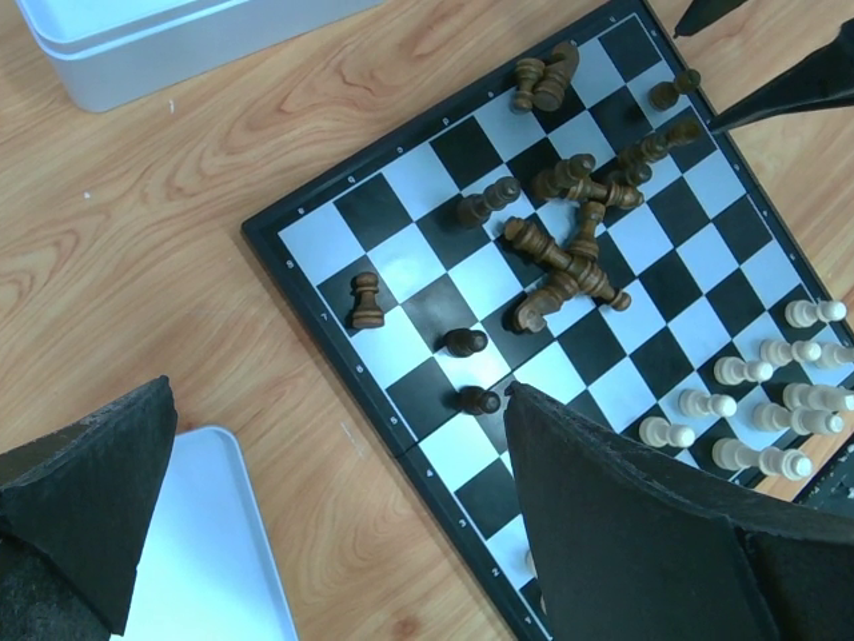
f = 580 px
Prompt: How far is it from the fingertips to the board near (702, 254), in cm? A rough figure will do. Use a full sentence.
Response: The board near (702, 254) lies roughly 29 cm from the fingertips.

